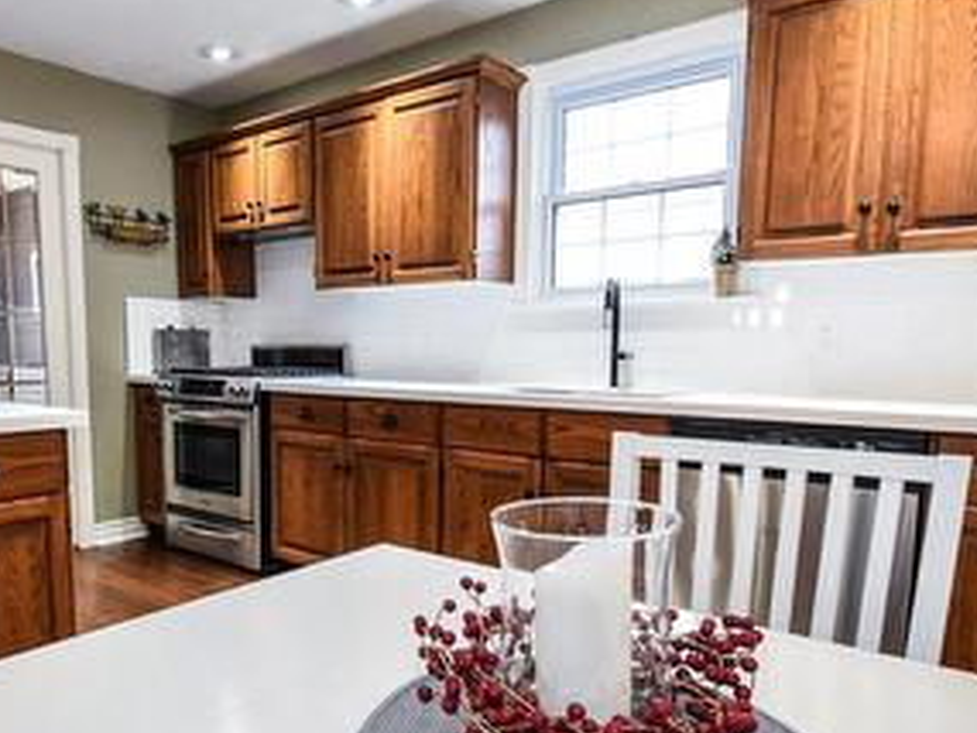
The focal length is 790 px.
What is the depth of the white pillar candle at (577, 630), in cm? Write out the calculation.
Edges: (599, 538), (599, 722)
Actual span ≈ 14.9 cm
Span in the image = 722 − 538 = 184 px
Depth = focal length × actual span / span in the image = 790 × 14.9 / 184 = 64.0 cm
